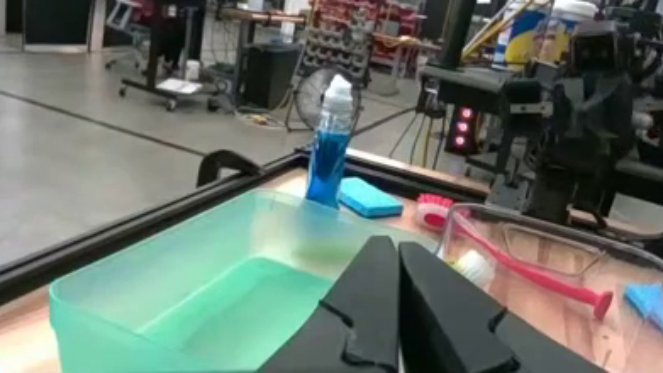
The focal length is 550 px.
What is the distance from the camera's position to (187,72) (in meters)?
4.09

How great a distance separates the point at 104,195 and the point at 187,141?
784 millimetres

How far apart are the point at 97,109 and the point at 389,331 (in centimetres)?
356.7

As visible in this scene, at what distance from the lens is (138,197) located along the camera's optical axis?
2.35 m

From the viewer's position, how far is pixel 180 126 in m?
3.25

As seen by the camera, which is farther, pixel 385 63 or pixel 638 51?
pixel 385 63

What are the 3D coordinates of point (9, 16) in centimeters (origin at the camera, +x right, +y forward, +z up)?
(-260.2, 445.9, 137.9)

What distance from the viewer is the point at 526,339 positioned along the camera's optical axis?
0.218 feet

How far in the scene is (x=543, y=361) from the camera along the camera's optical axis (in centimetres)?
6.1

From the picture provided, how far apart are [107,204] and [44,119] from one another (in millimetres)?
1118

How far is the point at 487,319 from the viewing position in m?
0.07

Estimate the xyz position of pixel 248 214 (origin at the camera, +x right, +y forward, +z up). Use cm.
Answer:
(-7.5, 50.7, -2.5)

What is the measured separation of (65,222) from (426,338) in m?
2.25

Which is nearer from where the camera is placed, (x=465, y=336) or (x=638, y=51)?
(x=465, y=336)

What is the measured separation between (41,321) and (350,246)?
0.25 m

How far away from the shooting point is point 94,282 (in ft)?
1.17

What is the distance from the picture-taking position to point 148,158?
9.000 feet

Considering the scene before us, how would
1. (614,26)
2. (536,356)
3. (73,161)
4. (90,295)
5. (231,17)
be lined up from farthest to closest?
(231,17), (73,161), (614,26), (90,295), (536,356)

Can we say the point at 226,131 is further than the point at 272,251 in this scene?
Yes

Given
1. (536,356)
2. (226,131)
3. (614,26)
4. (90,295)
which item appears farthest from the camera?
(226,131)

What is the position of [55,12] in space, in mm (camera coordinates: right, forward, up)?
(-2064, 4117, 1301)

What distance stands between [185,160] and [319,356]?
2.82 meters

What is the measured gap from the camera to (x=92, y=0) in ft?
13.80
